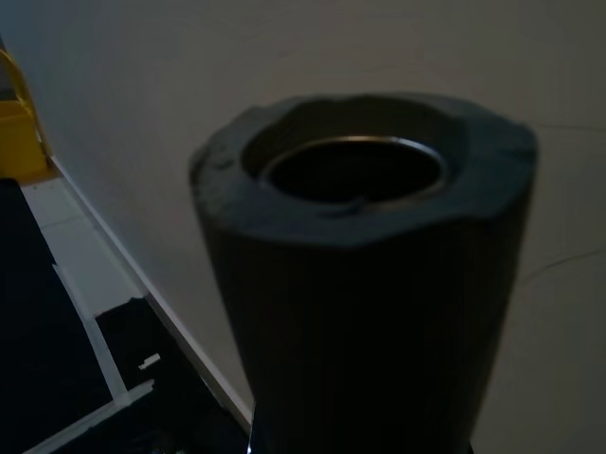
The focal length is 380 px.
what's the real distance point (241, 200) to point (105, 336)
A) 104.9 centimeters B) 61.4 centimeters

A

Guess how far point (57, 410) is from the lens.
A) 163.4 centimeters B) 20.2 centimeters C) 40.5 centimeters D) 81.3 centimeters

D

What distance is point (413, 223) from the camera at?
A) 6.5 centimeters B) 4.1 centimeters

A

